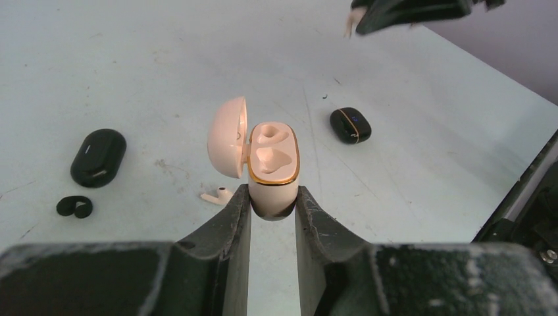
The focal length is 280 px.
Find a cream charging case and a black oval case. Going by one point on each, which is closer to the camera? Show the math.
Cream charging case: at (273, 164), depth ≈ 12.3 cm
Black oval case: at (99, 157), depth ≈ 26.8 cm
Depths: 12.3 < 26.8
Closer to the camera: cream charging case
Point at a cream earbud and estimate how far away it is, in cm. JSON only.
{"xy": [221, 195], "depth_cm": 28.0}
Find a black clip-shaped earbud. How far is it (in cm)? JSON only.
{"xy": [74, 206], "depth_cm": 25.1}
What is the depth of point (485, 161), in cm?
38.3
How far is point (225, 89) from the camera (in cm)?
38.6
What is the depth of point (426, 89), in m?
0.463
